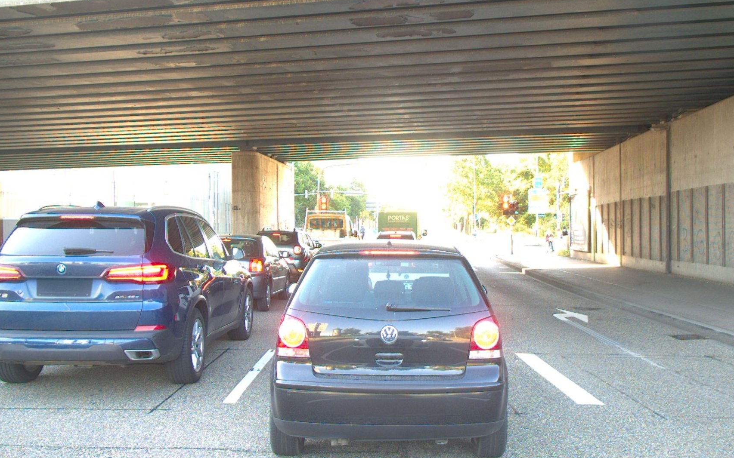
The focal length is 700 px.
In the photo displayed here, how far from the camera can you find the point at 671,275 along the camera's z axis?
2035 cm

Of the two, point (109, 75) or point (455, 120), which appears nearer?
point (109, 75)

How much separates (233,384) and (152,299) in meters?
1.36

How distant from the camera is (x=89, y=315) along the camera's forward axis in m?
6.20

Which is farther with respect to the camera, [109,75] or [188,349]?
[109,75]

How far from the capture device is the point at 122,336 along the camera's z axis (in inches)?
246

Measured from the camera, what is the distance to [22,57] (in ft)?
48.4

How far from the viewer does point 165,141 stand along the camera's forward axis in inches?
1137

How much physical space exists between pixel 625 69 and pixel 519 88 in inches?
121

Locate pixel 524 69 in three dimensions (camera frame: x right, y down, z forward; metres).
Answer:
(3.74, -3.62, 16.52)

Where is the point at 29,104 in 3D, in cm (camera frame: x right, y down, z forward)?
(-962, -338, 1994)

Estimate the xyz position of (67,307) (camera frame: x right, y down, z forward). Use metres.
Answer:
(-2.66, 0.67, 6.21)

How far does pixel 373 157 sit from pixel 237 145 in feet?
26.6

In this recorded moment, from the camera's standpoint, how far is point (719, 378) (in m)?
7.57

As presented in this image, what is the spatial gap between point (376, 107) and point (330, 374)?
56.3 feet

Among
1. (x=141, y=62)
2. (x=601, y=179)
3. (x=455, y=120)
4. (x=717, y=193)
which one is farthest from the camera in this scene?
(x=601, y=179)

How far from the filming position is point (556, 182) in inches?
2776

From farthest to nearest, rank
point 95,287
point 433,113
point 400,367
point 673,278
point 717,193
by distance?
point 433,113 > point 673,278 > point 717,193 > point 95,287 > point 400,367

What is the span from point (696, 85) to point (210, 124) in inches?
601

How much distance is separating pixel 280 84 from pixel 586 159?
63.6 feet

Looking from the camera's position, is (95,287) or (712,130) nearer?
(95,287)

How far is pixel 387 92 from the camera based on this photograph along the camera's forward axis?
732 inches

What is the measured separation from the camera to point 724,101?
17.6 m
